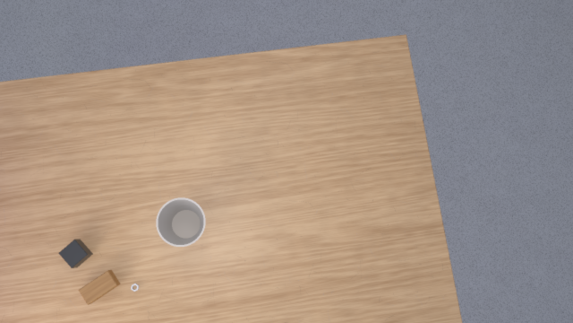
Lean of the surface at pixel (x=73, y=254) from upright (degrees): 90 degrees
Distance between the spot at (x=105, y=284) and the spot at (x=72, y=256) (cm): 8.0 centimetres
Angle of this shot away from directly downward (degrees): 10 degrees
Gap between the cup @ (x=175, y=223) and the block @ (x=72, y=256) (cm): 14.6 centimetres
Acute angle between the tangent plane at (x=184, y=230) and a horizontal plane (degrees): 0 degrees
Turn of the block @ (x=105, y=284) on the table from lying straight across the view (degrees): 34 degrees
